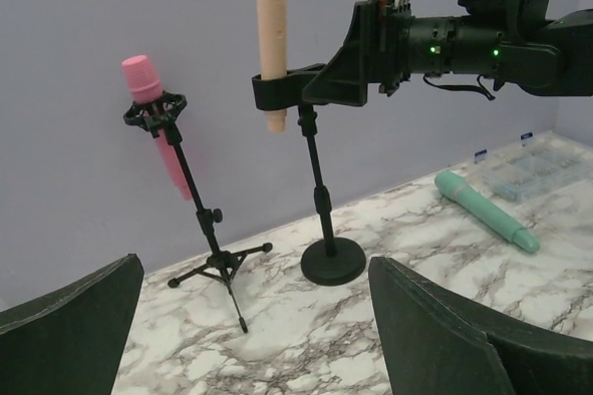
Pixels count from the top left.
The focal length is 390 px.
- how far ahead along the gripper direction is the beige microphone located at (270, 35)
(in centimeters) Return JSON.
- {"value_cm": 37.7}
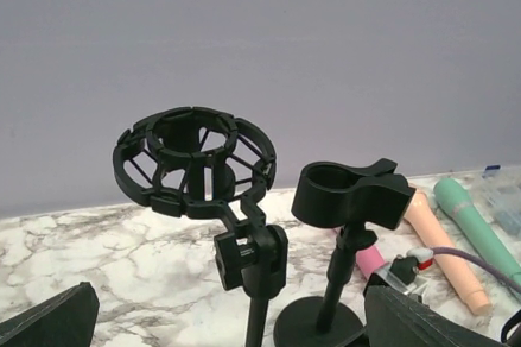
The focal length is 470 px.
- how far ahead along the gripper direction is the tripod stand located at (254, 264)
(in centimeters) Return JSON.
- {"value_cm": 5.6}
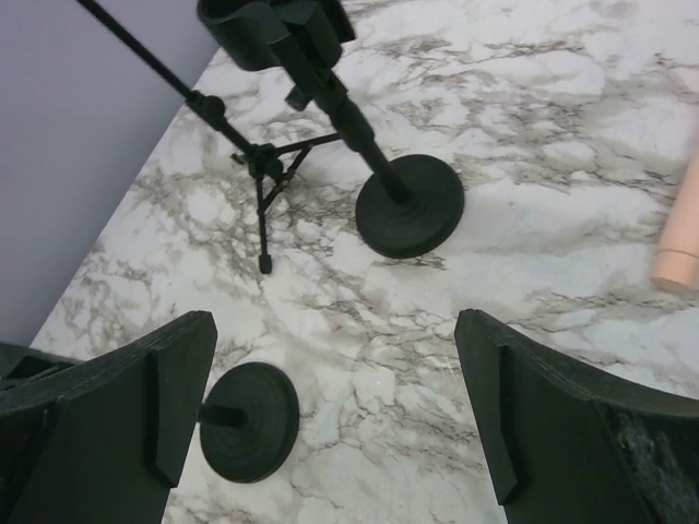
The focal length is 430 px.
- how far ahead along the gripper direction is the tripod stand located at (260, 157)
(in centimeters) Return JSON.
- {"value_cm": 30.2}
